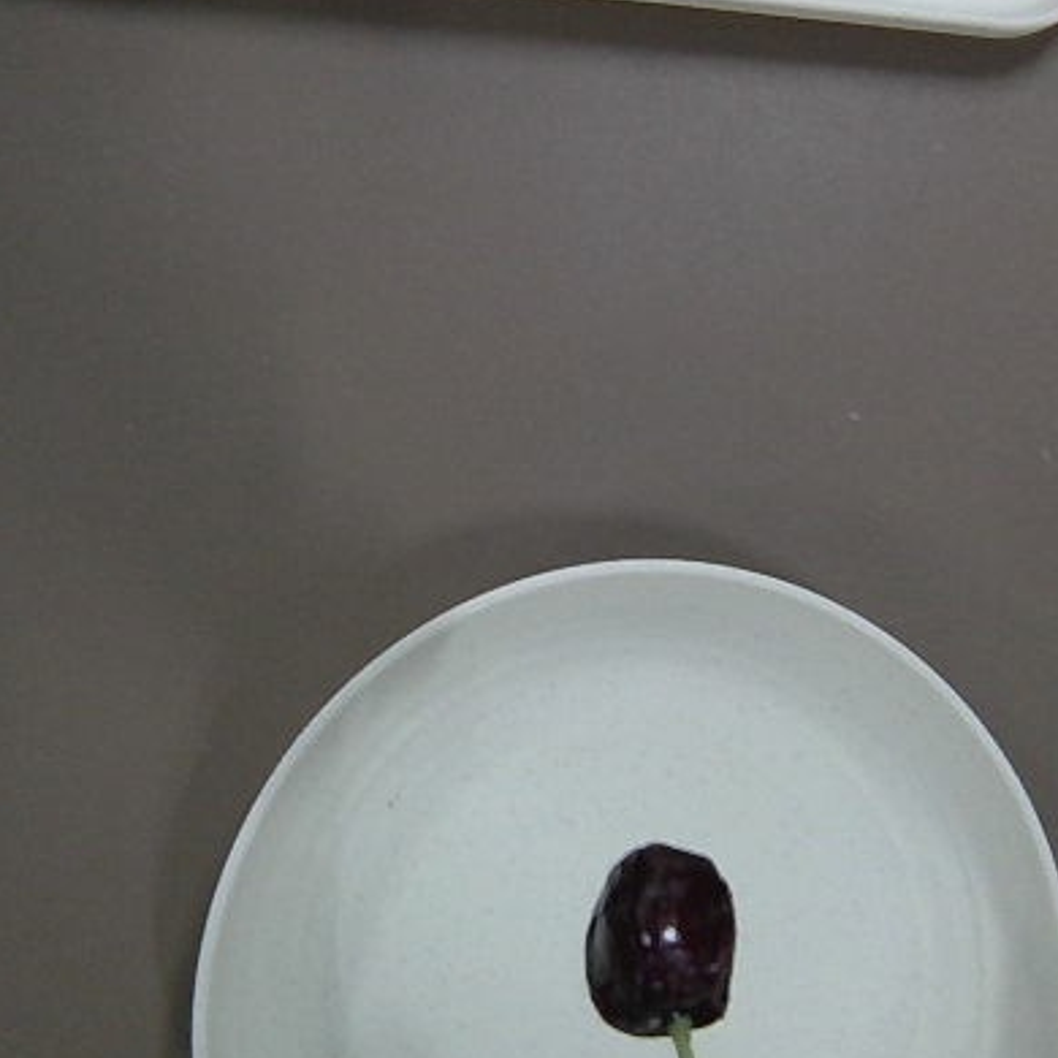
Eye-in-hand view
<question>will need to grip the dark red cherry at (663, 937), how wide is it
A rough figure will do.</question>
<answer>2cm.</answer>
